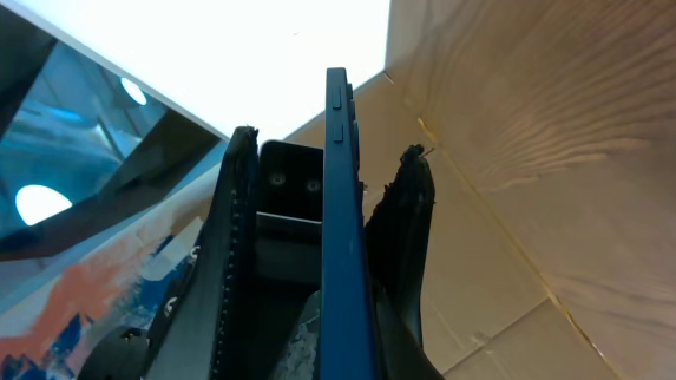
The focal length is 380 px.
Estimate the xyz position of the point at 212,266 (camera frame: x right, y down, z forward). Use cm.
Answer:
(-3.3, 2.0, 10.3)

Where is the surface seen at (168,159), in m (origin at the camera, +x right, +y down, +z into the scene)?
(-0.358, -0.064, 0.804)

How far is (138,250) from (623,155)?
90.7 centimetres

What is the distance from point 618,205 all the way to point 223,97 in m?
0.535

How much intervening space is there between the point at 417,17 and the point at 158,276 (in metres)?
0.754

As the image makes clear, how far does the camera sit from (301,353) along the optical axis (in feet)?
0.219

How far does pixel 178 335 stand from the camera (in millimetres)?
108

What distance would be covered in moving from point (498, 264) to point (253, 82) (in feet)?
2.045

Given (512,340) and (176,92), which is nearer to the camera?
(176,92)

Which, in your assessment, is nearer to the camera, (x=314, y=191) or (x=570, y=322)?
(x=314, y=191)

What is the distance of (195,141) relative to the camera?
78.0 cm

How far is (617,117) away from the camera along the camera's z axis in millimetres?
335

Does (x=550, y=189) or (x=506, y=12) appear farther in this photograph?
(x=550, y=189)

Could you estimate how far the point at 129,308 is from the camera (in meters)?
0.861

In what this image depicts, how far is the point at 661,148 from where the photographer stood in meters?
0.312

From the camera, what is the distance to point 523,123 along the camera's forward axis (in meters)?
0.483

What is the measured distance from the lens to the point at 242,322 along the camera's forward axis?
0.143 meters

